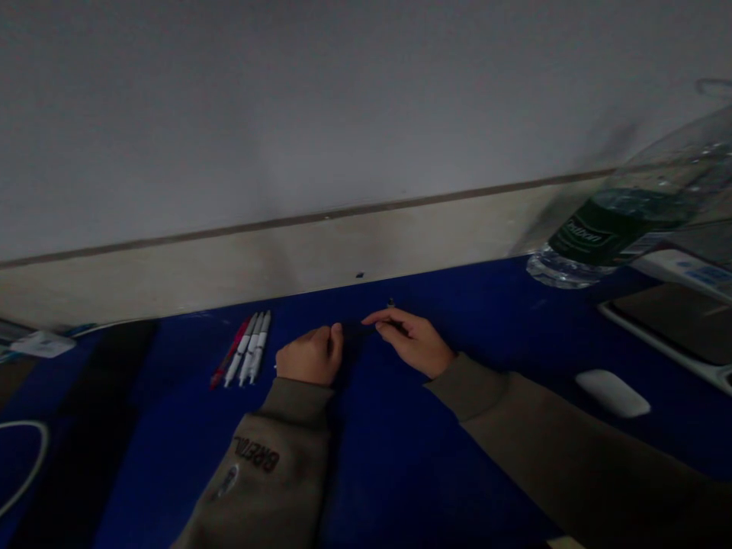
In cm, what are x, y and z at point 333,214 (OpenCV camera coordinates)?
(-4.3, -10.5, 32.6)

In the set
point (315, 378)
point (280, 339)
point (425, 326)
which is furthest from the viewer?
point (280, 339)

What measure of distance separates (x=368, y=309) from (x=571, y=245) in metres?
0.321

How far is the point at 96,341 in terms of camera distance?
377 mm

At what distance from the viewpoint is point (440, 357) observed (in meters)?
0.297

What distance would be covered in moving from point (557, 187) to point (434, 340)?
343mm

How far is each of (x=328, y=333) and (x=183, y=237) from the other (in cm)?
24.5

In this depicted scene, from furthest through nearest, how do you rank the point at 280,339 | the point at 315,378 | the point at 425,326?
1. the point at 280,339
2. the point at 425,326
3. the point at 315,378

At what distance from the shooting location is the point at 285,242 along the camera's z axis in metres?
0.340

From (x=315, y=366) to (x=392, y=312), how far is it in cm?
13.2

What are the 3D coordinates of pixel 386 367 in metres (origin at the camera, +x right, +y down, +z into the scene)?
(0.028, 0.175, 0.354)

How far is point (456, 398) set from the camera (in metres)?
0.275

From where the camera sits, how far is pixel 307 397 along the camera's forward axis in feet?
0.885

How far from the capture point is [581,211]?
37.5cm

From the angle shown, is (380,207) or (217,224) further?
(380,207)

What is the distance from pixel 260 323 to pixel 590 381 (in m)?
0.448

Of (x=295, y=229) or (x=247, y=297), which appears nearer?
(x=295, y=229)

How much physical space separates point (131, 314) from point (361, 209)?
0.459 metres

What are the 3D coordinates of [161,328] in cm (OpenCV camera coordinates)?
(-35.4, 12.5, 39.6)

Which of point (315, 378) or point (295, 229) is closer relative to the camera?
point (315, 378)

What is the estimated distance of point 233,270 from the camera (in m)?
0.360

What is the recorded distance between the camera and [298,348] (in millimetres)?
291

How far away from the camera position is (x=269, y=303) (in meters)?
0.439
